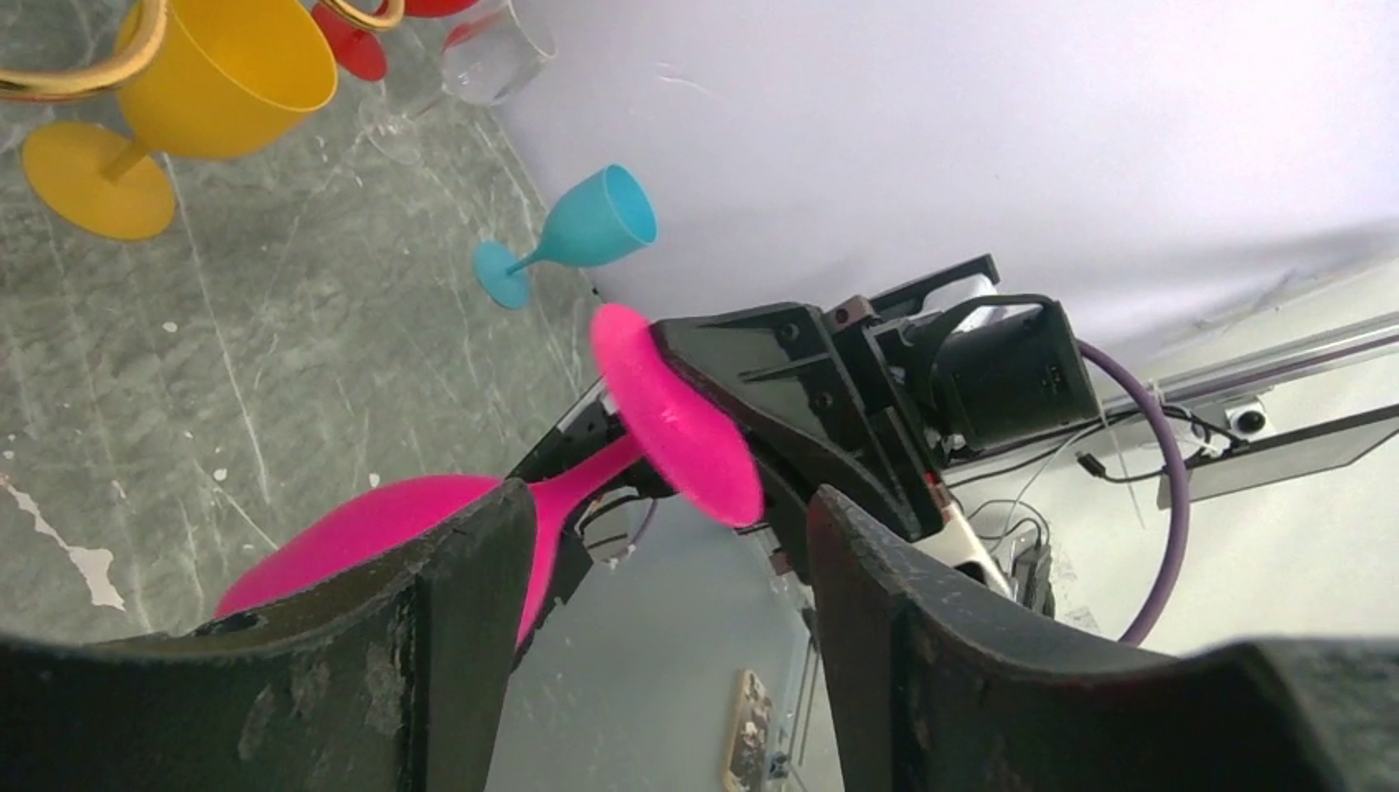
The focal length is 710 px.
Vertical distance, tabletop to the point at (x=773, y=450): 34.5 cm
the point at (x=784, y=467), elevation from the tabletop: 34.4 cm
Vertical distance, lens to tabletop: 43.4 cm
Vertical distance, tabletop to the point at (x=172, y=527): 0.0 cm
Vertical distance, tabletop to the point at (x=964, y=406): 39.9 cm
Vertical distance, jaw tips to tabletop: 36.0 cm
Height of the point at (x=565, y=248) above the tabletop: 9.5 cm
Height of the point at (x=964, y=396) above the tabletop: 40.1 cm
